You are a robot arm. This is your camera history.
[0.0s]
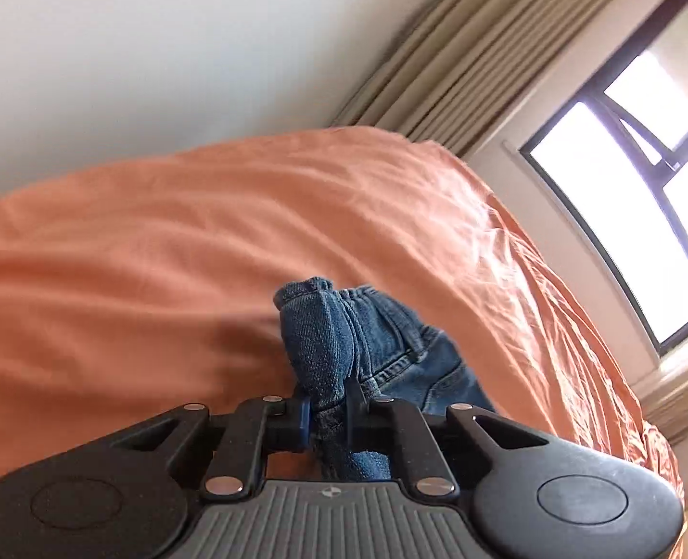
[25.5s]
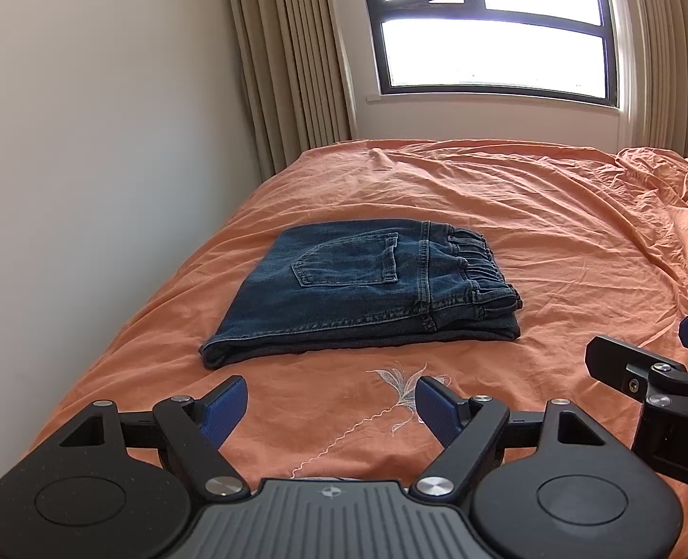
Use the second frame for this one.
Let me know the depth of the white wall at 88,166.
Its depth is about 80cm.
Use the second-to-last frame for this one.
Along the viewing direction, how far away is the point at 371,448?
Close to 9cm.
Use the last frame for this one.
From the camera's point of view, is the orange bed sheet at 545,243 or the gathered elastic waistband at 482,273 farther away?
The orange bed sheet, by depth.
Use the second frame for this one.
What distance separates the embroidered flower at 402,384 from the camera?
30cm.
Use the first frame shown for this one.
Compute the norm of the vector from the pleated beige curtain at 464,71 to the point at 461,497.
Just about 153cm.
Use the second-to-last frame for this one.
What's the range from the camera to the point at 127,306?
Somewhere near 16cm.
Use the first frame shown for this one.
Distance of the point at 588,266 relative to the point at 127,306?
Somewhere around 178cm.
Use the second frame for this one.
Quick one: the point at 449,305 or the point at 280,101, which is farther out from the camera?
The point at 280,101 is the farther one.
